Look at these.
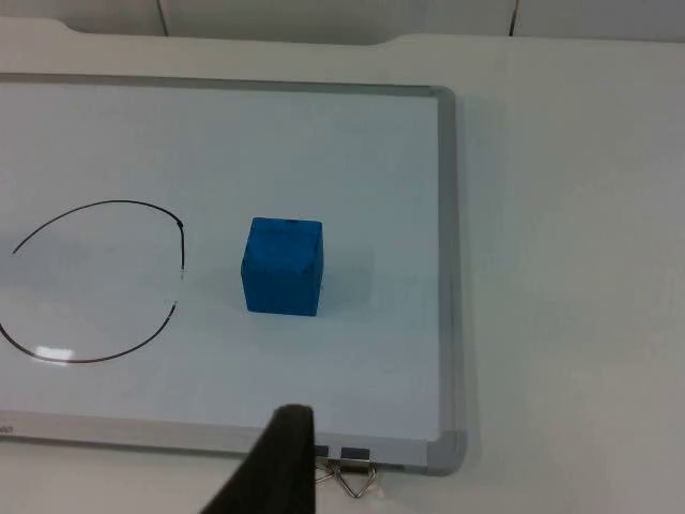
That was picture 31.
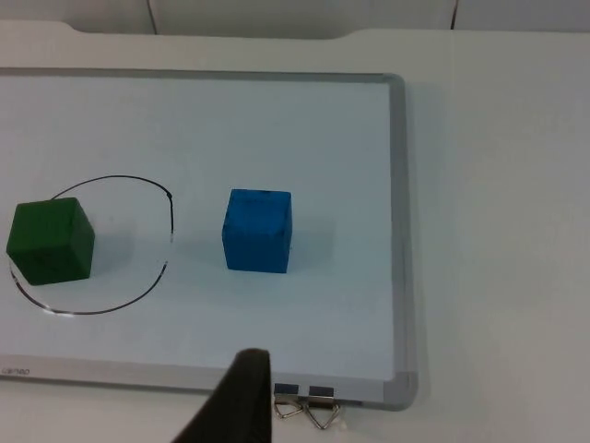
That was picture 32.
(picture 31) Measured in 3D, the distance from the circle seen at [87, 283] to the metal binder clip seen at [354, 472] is 24.9 centimetres.
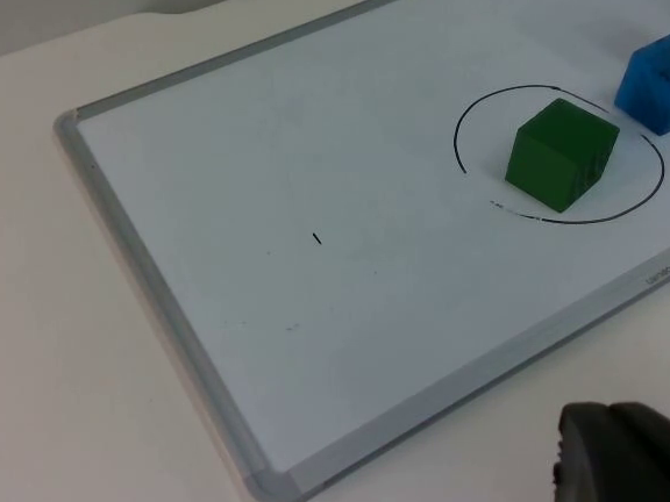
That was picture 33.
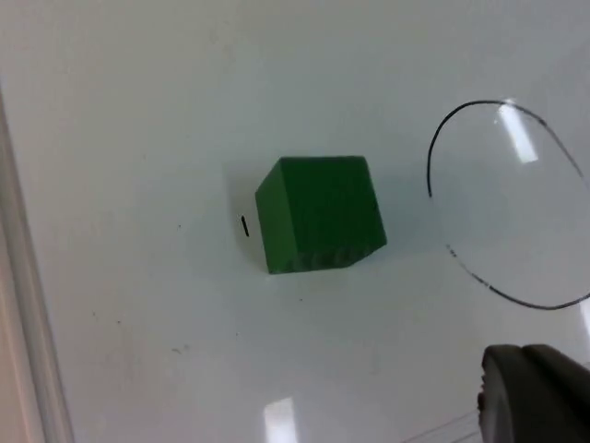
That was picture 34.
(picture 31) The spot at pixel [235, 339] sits 45.9 centimetres from the camera.
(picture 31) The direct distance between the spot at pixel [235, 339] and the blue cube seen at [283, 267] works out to 6.7 centimetres.
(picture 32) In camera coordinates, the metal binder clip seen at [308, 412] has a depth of 39.5 centimetres.
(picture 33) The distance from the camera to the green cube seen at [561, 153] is 48.4 centimetres.
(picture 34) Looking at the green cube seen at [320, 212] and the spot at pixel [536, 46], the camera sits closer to the green cube seen at [320, 212].
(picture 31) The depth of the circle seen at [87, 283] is 49.5 centimetres.
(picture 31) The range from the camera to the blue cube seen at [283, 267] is 43.4 centimetres.
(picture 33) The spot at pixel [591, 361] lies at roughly 43.7 centimetres from the camera.
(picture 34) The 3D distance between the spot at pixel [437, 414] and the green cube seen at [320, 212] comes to 13.4 centimetres.
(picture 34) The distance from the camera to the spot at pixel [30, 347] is 26.0 centimetres.
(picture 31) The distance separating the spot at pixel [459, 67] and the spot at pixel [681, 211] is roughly 26.7 centimetres.
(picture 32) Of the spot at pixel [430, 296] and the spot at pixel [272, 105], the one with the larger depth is the spot at pixel [272, 105].
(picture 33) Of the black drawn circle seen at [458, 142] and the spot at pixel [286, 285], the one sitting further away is the black drawn circle seen at [458, 142].
